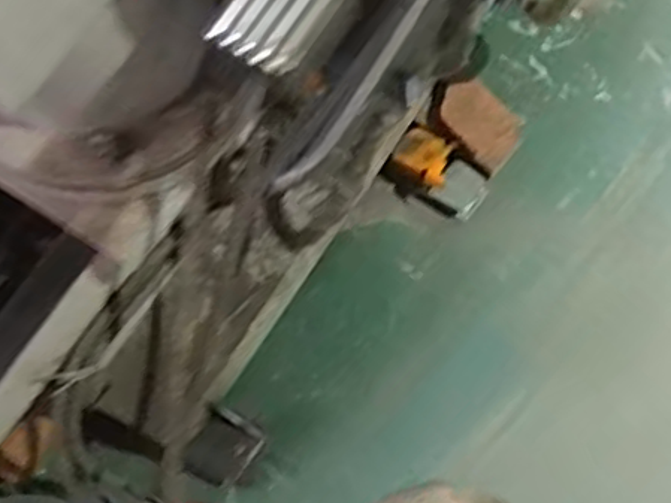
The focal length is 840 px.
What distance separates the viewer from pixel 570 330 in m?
1.523

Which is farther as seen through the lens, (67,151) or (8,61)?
(67,151)

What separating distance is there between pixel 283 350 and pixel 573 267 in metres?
0.564

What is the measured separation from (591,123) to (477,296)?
0.428 m

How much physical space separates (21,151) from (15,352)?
237mm

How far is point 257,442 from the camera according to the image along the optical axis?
146.3 centimetres

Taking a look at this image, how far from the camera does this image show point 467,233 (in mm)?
1586

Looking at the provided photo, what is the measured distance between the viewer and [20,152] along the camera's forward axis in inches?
38.27

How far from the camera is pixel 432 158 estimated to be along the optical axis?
1553 millimetres

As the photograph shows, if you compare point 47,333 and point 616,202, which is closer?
point 47,333

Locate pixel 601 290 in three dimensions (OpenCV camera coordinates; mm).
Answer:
(492, 72, 1534)

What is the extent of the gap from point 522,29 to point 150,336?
973 mm

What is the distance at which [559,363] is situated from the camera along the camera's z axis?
1.513 metres

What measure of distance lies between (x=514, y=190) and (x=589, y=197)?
0.145 meters

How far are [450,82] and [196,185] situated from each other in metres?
0.760

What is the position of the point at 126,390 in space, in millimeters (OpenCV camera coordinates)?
(-321, 214, 1290)

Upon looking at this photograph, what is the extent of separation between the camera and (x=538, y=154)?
1630 millimetres

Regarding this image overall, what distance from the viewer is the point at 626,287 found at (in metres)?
1.527

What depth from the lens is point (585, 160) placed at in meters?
1.629

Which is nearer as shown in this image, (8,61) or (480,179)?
(8,61)

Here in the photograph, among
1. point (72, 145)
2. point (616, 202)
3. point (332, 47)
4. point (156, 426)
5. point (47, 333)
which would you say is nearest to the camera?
point (332, 47)

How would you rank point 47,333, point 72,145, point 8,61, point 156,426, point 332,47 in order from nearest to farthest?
point 332,47 < point 8,61 < point 72,145 < point 47,333 < point 156,426

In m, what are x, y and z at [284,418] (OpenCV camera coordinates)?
(-0.093, 0.307, 1.531)
